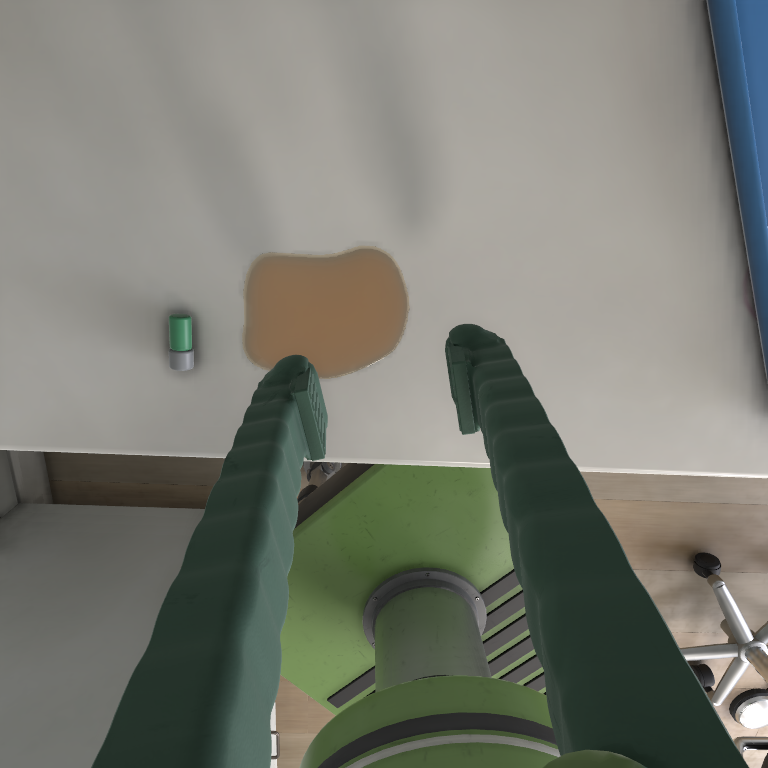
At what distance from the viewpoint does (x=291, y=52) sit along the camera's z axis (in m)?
0.25

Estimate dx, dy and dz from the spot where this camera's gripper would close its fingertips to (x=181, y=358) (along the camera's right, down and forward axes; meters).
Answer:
(-0.119, -0.015, 0.053)

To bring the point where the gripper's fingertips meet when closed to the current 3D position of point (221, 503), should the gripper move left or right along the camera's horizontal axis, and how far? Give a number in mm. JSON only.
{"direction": "left", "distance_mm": 43}

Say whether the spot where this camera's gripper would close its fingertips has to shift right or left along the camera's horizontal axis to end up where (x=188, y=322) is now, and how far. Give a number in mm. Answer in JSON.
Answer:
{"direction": "left", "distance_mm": 113}

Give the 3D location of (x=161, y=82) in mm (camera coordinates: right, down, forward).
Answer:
(-114, -154, 251)

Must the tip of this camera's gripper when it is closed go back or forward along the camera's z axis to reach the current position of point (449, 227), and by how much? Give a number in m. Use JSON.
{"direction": "forward", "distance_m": 0.045}

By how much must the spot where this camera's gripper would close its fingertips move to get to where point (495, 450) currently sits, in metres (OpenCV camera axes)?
(0.030, 0.018, -0.100)

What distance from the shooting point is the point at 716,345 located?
30.8cm

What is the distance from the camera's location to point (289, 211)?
27.4cm

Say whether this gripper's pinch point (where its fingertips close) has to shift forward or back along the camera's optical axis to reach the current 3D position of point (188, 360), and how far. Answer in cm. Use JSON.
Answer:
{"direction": "forward", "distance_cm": 5.6}

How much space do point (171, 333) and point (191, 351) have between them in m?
0.01

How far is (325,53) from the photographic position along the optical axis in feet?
0.82

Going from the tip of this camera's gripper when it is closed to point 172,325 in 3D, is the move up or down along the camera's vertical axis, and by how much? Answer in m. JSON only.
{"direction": "up", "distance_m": 0.033}

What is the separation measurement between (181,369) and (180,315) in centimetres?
3.2

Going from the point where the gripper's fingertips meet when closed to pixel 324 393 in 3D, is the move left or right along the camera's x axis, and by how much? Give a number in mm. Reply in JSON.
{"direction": "left", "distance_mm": 38}

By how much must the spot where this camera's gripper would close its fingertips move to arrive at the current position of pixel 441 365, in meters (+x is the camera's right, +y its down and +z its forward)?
(0.035, -0.012, 0.073)

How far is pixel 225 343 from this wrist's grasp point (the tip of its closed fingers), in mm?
119

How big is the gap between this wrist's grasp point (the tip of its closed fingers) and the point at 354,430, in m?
0.09

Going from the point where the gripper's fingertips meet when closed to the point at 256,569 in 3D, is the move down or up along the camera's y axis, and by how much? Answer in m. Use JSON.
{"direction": "down", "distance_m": 0.040}

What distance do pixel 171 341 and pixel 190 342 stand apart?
10mm
